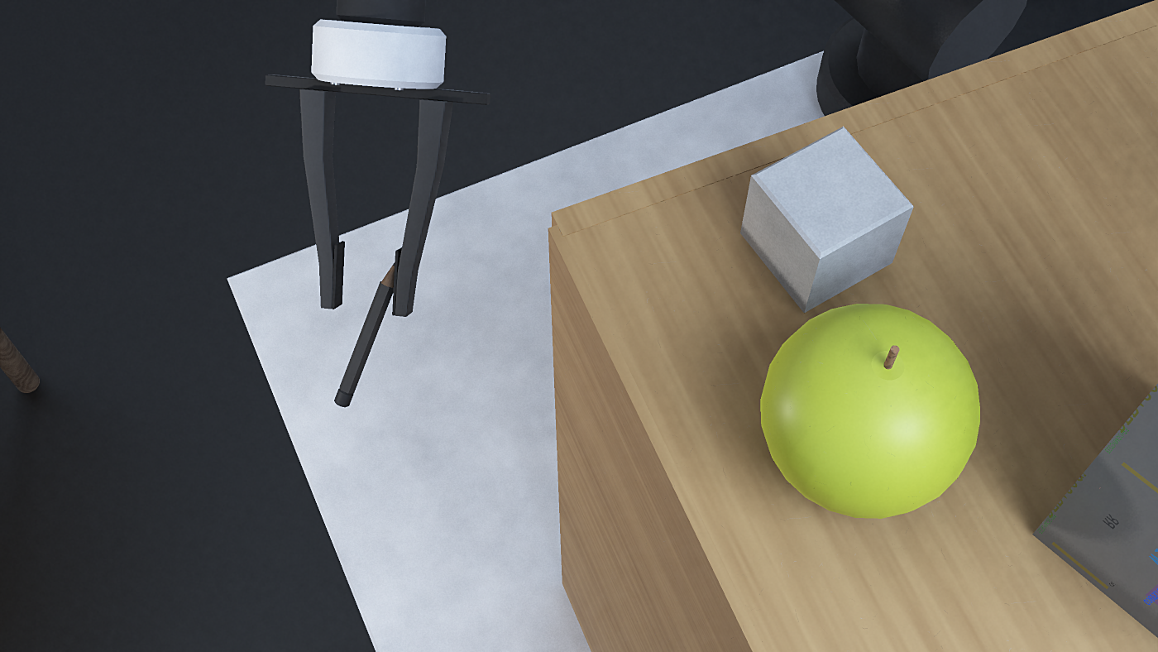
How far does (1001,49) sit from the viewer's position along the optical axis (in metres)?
1.96

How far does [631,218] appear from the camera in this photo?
494 mm

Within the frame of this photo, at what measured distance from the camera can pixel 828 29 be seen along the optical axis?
1973 millimetres

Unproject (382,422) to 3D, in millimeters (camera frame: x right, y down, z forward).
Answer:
(-127, 62, 898)

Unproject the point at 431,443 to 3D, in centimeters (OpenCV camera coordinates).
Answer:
(-9.5, 7.6, 89.0)

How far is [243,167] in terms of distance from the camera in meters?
1.86

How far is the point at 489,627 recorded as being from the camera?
2.733ft

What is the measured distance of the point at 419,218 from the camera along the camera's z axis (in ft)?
2.43

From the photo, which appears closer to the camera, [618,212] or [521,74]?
[618,212]

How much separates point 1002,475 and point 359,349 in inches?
16.20

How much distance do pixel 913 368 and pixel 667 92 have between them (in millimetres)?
1559

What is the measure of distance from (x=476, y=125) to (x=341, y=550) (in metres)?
1.12

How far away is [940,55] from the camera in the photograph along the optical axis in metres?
0.89

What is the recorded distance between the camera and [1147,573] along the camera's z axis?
40.1 centimetres

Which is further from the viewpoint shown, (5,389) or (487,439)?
(5,389)

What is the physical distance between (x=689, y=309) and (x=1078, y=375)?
5.18 inches

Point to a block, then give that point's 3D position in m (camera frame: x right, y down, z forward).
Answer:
(824, 218), at (0.079, -0.035, 0.448)

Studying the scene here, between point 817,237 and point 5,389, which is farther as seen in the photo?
point 5,389
